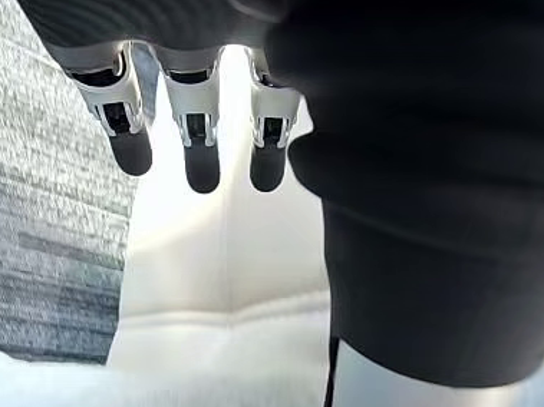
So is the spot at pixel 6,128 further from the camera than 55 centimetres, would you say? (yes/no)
no
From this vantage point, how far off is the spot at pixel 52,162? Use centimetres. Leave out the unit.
42.3
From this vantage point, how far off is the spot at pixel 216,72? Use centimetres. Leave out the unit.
14.0
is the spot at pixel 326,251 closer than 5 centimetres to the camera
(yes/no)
no
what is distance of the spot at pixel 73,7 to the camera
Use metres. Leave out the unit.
0.087
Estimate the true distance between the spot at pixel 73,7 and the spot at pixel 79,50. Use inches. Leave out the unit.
0.8
